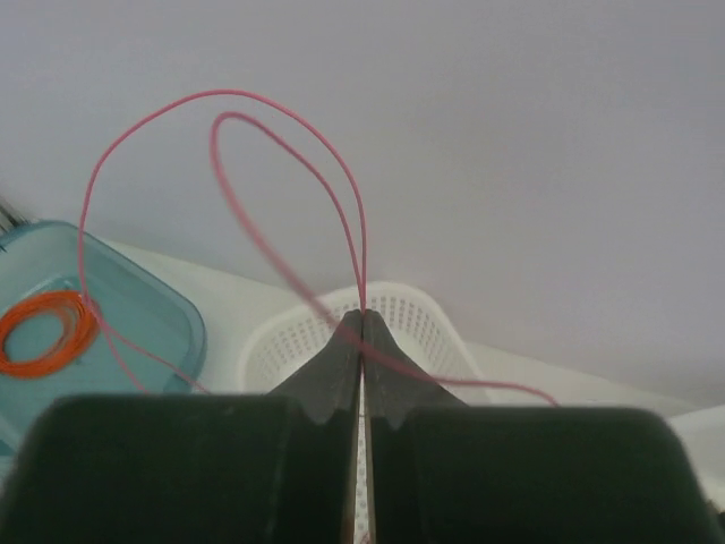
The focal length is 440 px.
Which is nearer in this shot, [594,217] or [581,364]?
[594,217]

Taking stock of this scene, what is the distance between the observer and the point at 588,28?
25.9 cm

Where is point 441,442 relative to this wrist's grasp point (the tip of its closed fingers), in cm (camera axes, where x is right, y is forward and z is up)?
(0.7, -11.8, 0.5)

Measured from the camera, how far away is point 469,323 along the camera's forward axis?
0.55 meters

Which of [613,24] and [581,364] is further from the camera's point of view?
[581,364]

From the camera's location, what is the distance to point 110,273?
0.61 m

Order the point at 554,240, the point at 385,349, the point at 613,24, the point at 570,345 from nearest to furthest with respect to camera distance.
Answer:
1. the point at 385,349
2. the point at 613,24
3. the point at 554,240
4. the point at 570,345

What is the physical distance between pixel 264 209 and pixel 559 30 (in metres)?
0.34

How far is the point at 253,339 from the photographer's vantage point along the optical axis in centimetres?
48.1

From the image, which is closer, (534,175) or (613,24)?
(613,24)

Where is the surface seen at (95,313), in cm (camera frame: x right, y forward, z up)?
(-36.4, 58.8, -5.5)

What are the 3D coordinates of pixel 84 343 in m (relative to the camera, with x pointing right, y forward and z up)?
(-0.369, 0.572, -0.094)

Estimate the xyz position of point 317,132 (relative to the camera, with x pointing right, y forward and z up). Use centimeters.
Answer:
(-4.1, 38.5, 12.3)

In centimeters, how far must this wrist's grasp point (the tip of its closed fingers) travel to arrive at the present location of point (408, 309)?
39.1

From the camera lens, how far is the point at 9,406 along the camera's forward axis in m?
0.52

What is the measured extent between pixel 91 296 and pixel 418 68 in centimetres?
55.6

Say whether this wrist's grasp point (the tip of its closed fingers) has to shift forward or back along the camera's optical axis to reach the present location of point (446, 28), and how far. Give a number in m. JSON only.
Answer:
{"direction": "forward", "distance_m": 0.135}

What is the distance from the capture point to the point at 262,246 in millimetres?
561

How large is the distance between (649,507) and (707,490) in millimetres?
591

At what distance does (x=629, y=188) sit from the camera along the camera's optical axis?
1.091 feet

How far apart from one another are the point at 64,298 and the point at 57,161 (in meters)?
0.19

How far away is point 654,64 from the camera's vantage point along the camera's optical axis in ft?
0.86

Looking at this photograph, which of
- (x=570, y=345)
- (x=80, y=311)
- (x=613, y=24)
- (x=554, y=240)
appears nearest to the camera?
(x=613, y=24)

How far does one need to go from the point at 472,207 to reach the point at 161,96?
0.31 m

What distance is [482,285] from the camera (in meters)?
0.48

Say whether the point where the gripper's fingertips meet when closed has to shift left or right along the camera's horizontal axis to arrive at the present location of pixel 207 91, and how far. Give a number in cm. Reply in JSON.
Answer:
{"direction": "left", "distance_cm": 13.7}

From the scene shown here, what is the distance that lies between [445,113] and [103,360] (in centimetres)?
51.6
